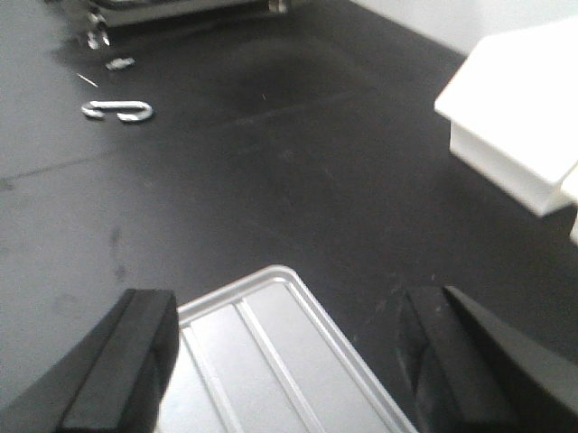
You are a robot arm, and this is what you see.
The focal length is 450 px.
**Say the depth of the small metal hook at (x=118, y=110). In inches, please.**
Around 24.8in.

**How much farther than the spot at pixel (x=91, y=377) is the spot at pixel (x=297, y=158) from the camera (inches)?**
Around 18.4in.

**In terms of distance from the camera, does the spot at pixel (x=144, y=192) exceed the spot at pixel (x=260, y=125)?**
No.

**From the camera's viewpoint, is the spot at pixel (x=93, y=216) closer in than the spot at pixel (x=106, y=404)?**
No.

